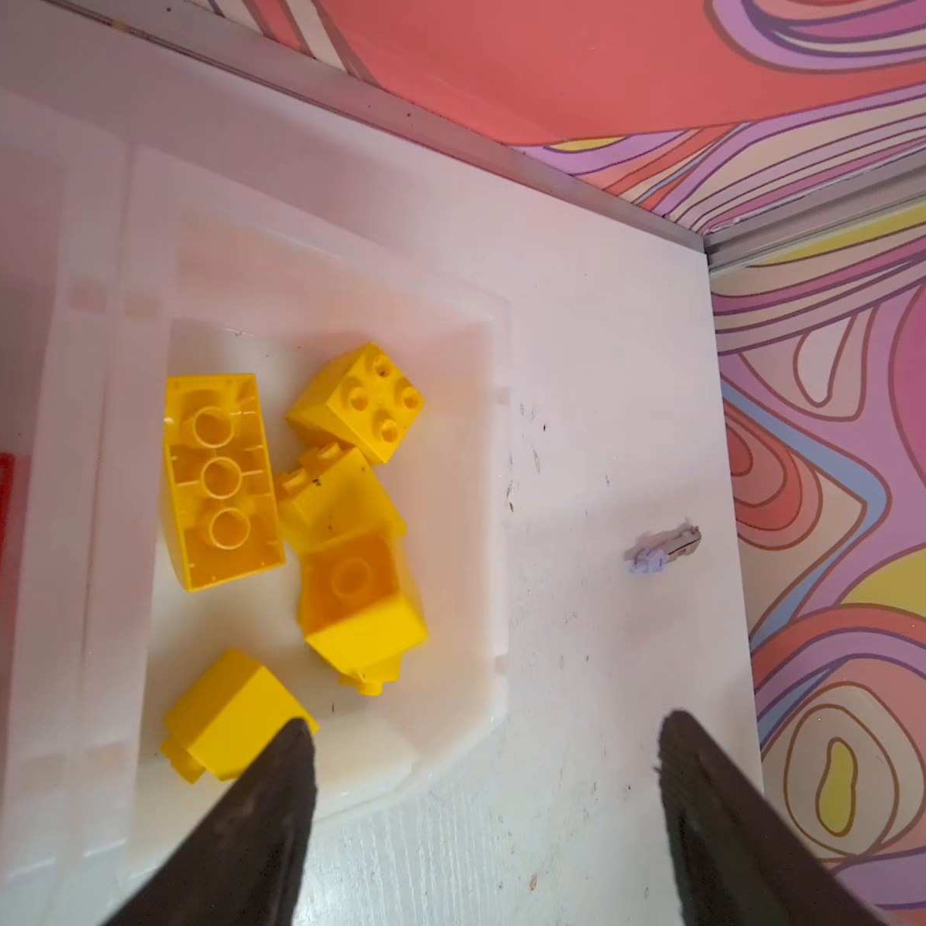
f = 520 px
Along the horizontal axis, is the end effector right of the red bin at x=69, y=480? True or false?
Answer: True.
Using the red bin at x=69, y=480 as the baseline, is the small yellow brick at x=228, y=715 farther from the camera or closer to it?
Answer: Farther.
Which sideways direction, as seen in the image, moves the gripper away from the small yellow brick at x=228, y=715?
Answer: Right.
